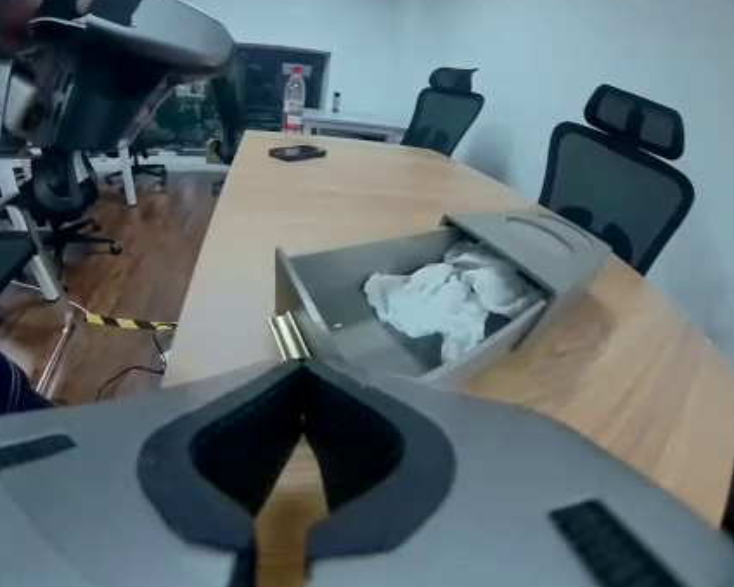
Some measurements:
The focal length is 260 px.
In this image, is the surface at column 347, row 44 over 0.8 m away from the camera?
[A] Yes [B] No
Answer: [A]
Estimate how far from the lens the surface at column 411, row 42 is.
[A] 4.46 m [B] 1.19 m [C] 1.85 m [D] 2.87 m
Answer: [C]
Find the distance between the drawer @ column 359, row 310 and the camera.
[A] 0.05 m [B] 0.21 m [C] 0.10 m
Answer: [B]
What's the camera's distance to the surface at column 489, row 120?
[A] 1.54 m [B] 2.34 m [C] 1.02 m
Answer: [A]
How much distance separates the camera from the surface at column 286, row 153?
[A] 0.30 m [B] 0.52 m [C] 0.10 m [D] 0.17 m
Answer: [B]
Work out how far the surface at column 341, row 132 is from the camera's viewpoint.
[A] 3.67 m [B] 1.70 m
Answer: [B]
